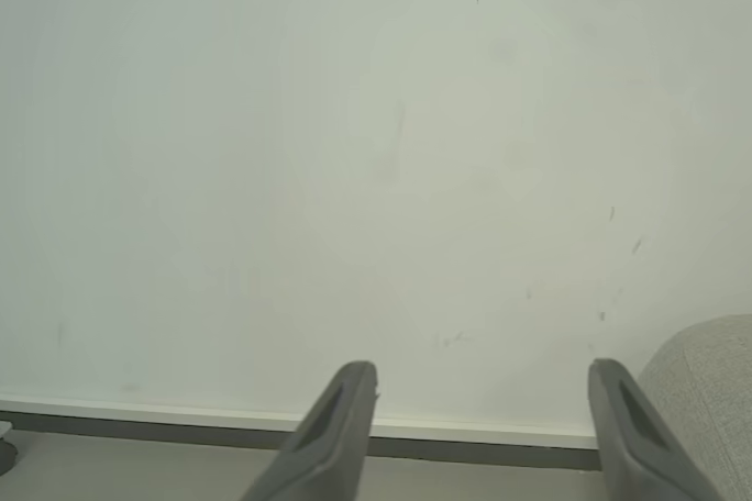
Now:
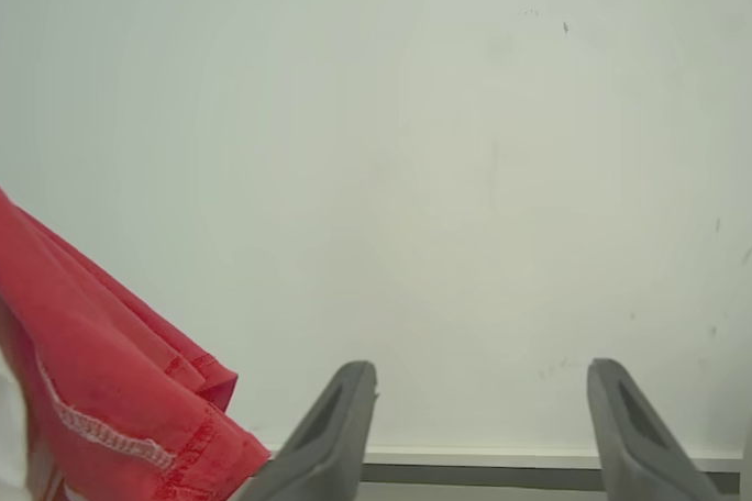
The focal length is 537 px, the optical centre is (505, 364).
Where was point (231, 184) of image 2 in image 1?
[107, 115]
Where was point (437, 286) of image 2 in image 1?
[331, 247]
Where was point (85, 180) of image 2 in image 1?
out of view
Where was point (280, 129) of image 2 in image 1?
[166, 60]
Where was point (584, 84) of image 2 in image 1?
[491, 53]
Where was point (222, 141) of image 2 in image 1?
[99, 66]
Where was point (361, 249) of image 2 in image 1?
[251, 201]
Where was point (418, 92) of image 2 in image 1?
[319, 39]
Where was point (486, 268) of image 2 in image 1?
[384, 233]
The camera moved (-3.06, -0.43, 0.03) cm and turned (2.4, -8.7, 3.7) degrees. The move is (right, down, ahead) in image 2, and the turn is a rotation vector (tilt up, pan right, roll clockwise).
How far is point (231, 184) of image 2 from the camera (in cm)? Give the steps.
Same point in image 1: (107, 115)
Lens distortion: too large to triangulate
Depth ≈ 64.4 cm
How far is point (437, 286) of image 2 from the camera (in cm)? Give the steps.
Same point in image 1: (331, 247)
Lens distortion: small
Corrected for the turn = (331, 247) rotated by (-2.4, 8.7, -3.7) degrees = (412, 283)
Disparity in x = 412 - 437 = -25 px
Pixels from centre = 412 - 505 = -93 px
Depth = (focal length × move right - pixels from centre × move ahead) / disparity = (537 × (-3.06) - (-93) × 0.03) / (-25) = (-1643.22 - (-2.79)) / (-25) = -1640.43 / (-25) = 65.6 cm
